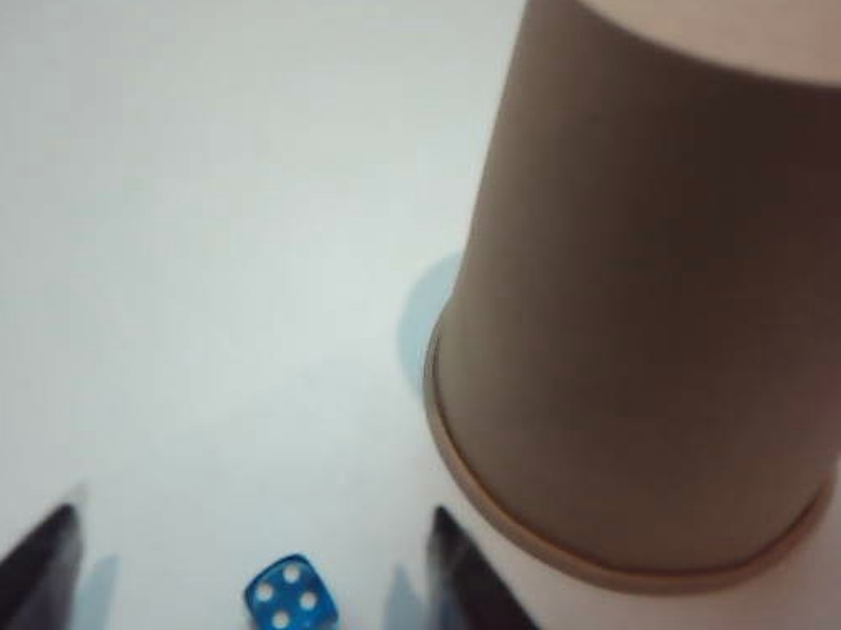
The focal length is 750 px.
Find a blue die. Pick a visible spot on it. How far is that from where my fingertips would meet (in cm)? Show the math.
Where the fingertips would meet: pixel (249, 535), depth ~ 9.5 cm
Blue die: pixel (291, 600), depth ~ 11.4 cm
Ahead = object depth - fingertip depth = 11.4 - 9.5 = 1.9 cm
Right of the fingertips ~ 0.4 cm
Down from the fingertips ~ 1.8 cm
Distance = sqrt(ahead**2 + right**2 + down**2) = sqrt(1.9**2 + 0.4**2 + 1.8**2) = 2.6 cm
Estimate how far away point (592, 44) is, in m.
0.08
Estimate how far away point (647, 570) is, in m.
0.12
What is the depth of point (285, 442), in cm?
14.5
